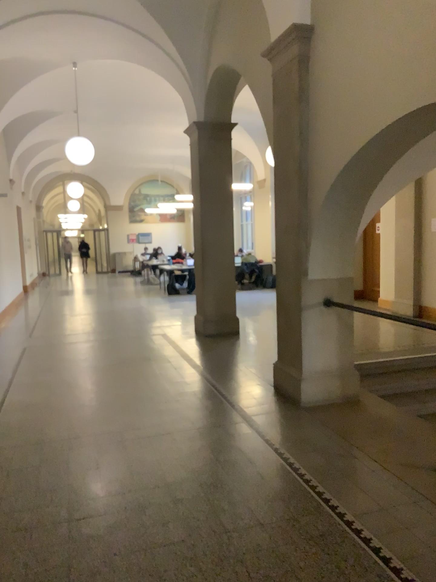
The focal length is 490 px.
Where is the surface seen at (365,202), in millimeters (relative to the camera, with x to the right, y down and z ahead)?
(1287, -712, 4219)

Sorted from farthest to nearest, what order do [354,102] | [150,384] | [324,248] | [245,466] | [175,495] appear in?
1. [150,384]
2. [324,248]
3. [354,102]
4. [245,466]
5. [175,495]

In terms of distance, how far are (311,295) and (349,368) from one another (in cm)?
80

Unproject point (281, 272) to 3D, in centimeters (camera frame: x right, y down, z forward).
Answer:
(61, -11, 459)

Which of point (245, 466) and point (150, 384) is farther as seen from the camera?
point (150, 384)

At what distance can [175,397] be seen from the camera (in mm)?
4621

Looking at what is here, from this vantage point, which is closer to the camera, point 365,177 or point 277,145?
point 365,177

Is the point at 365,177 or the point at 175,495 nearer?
the point at 175,495

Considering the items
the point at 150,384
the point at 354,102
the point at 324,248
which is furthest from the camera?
the point at 150,384

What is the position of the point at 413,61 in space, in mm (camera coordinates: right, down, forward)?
(1183, -1343, 2934)

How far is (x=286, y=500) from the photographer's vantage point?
283 centimetres

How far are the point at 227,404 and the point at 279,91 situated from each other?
2.86 m

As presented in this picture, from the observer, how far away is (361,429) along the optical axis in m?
3.79

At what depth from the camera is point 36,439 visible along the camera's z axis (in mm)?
3762

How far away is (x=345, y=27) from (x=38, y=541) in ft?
12.8

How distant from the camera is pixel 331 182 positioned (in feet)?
12.9

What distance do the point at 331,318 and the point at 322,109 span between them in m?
1.81

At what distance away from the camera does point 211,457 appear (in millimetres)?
3414

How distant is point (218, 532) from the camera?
255 cm

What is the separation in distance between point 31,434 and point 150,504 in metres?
1.49

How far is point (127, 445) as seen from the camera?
142 inches

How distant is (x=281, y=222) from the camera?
4.47 m

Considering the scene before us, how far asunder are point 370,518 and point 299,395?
1808 millimetres
